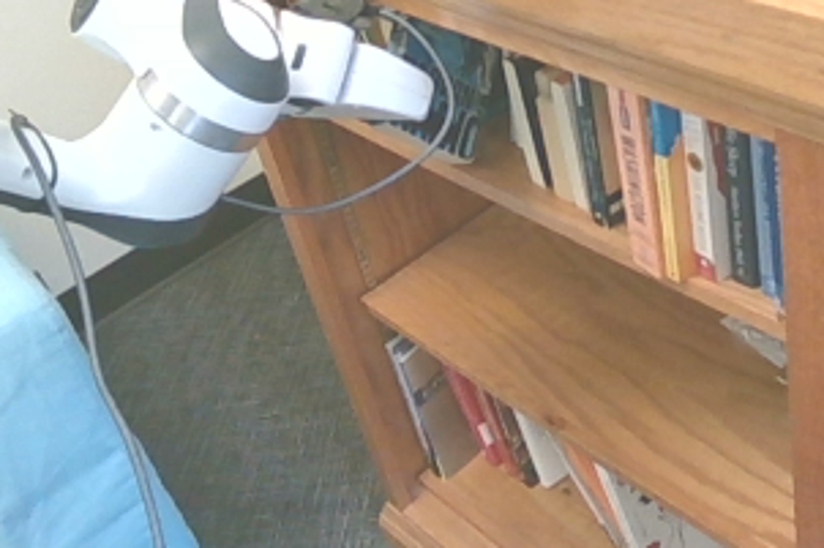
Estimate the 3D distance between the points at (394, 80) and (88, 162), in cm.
22.9
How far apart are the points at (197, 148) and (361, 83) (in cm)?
14.6
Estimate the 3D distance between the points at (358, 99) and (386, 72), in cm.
3.1
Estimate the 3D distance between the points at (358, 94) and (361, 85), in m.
0.007
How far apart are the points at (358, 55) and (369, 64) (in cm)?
1.1
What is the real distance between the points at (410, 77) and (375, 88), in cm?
3.3
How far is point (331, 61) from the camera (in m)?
0.817
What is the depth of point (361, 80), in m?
0.832
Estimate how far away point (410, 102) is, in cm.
85.5
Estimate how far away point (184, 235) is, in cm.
77.1
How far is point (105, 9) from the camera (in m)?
0.739
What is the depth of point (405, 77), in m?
0.851
